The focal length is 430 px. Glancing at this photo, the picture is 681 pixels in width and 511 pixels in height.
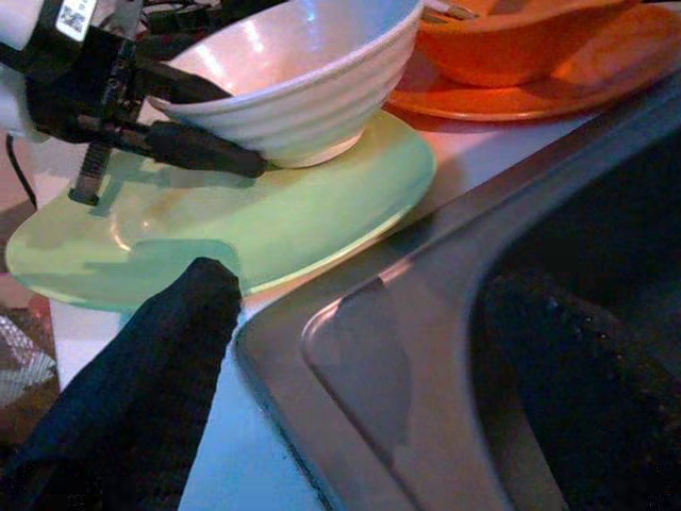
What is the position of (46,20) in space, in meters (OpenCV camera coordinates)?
(-0.099, -0.077, 0.143)

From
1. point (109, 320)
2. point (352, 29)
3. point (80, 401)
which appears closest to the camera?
point (80, 401)

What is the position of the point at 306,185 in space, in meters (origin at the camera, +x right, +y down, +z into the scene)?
(-0.019, -0.036, 0.239)

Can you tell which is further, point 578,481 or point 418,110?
point 418,110

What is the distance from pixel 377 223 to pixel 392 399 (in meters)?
0.082

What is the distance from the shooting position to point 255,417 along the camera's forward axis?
6.01 inches

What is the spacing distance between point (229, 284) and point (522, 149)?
21.7cm

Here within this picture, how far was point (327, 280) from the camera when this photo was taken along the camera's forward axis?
0.194 metres

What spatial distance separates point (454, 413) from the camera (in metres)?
0.146

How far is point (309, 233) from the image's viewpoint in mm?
210

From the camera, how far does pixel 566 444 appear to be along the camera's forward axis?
0.246 ft

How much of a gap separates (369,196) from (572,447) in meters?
0.159

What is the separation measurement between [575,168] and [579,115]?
0.055 metres

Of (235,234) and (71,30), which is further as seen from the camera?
(235,234)

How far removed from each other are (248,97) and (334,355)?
115 mm

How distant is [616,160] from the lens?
238 millimetres

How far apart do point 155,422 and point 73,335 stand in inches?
6.69

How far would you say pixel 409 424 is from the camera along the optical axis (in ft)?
0.463

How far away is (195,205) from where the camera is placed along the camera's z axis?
0.250 m

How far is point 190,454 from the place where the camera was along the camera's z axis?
0.072 meters

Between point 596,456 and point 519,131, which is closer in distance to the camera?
point 596,456

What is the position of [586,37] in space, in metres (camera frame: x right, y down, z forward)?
(0.150, -0.129, 0.259)

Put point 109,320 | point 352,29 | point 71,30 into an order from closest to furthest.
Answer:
point 71,30
point 109,320
point 352,29
